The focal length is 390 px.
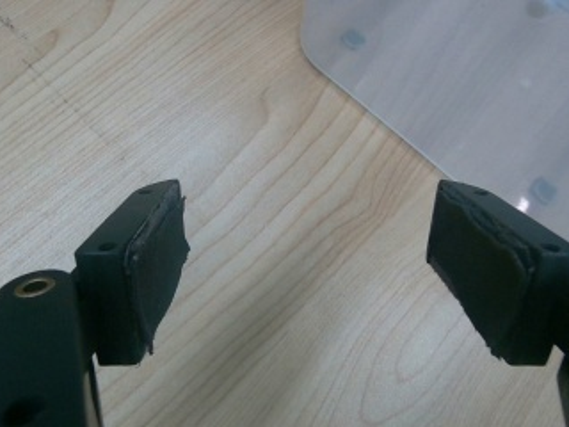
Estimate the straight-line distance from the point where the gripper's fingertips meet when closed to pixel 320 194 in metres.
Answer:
0.063

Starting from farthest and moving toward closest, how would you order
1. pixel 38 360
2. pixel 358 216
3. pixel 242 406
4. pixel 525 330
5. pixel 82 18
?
1. pixel 82 18
2. pixel 358 216
3. pixel 242 406
4. pixel 525 330
5. pixel 38 360

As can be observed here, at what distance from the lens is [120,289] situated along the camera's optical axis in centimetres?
7.1

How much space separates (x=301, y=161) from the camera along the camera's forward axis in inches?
7.00

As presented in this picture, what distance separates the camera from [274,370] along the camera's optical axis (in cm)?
14.9

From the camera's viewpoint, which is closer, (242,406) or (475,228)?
(475,228)

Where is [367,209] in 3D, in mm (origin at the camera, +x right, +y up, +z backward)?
(37, 2, -173)

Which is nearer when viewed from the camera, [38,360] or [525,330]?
[38,360]

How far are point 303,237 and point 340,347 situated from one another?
4.7cm

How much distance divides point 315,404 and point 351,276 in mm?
52

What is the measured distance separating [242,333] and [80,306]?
92 mm

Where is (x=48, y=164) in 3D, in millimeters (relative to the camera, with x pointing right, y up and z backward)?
(-103, 21, -167)

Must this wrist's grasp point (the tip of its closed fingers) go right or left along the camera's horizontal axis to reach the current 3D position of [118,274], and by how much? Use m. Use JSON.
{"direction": "left", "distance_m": 0.039}

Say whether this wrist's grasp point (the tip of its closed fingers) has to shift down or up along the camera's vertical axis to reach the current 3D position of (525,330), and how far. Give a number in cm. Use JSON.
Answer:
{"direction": "down", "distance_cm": 2.0}

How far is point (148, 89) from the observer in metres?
0.183

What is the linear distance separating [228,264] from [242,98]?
3.17 inches

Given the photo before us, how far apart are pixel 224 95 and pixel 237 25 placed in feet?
0.140

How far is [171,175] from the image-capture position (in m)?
0.170

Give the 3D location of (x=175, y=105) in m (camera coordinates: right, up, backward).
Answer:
(-0.052, 0.051, -0.181)

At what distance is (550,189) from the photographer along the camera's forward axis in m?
0.184

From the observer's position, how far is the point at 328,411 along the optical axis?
14.7 cm

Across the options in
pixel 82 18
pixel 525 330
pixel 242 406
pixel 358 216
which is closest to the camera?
pixel 525 330

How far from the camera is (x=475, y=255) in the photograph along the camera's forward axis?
3.37 inches

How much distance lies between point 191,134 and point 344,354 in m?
0.117

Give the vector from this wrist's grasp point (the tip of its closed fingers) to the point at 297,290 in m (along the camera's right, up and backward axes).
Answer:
(-0.003, -0.030, -0.048)

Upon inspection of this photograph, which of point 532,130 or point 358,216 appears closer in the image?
point 358,216

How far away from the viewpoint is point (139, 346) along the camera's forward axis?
0.250 feet
